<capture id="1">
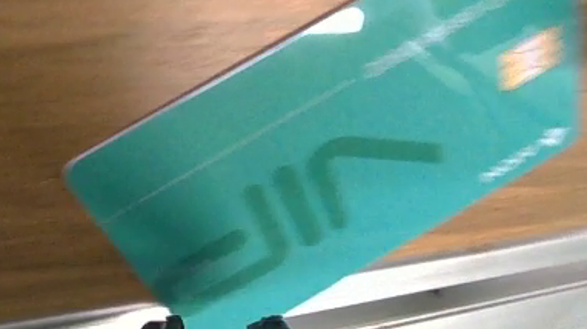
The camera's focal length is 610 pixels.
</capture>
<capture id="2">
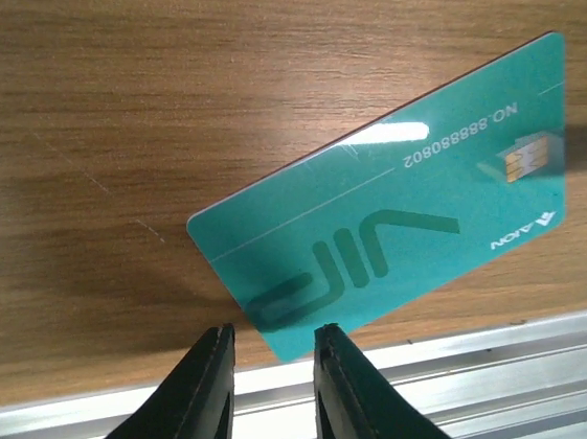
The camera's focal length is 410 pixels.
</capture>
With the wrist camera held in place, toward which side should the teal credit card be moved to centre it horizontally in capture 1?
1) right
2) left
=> 2)
